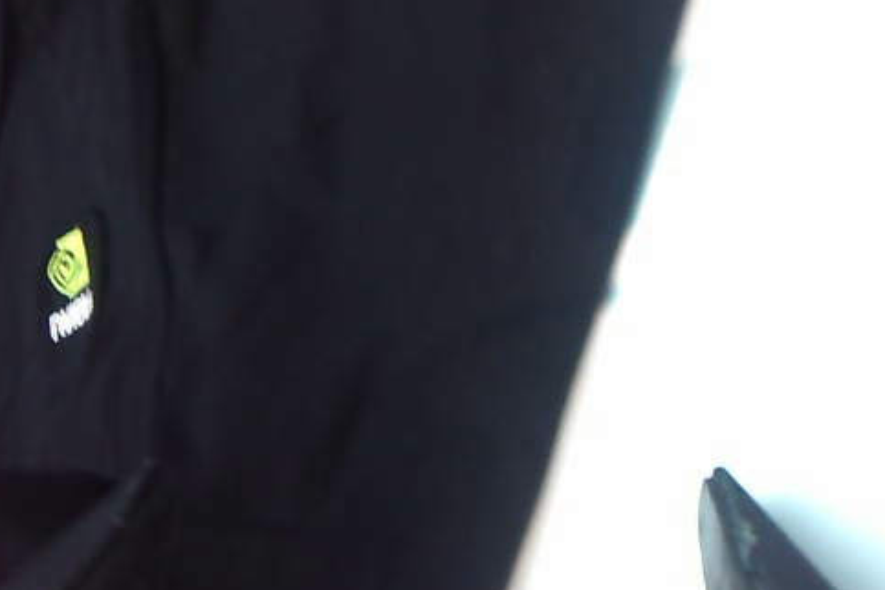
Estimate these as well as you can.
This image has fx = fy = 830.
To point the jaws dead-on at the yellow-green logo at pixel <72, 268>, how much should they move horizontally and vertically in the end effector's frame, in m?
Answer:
left by 0.14 m / down by 0.09 m
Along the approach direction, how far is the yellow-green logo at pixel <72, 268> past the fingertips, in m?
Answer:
~0.15 m
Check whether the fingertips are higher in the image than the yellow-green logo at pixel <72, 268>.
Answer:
no
